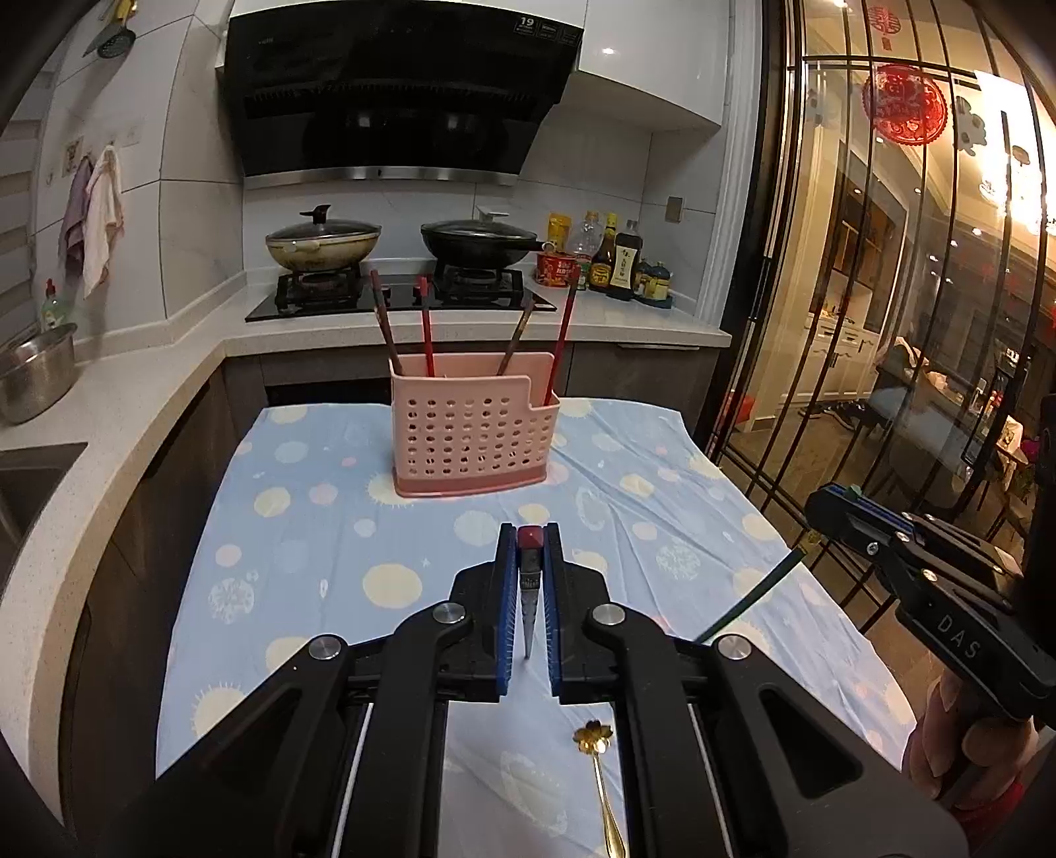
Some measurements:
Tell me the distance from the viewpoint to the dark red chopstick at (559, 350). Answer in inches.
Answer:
It's about 18 in away.
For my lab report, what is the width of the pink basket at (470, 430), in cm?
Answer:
Probably around 18 cm.
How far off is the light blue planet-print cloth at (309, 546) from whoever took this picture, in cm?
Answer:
Around 35 cm.
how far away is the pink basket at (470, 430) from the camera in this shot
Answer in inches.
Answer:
Somewhere near 17 in.
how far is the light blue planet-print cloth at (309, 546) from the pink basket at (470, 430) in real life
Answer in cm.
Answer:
Around 21 cm.
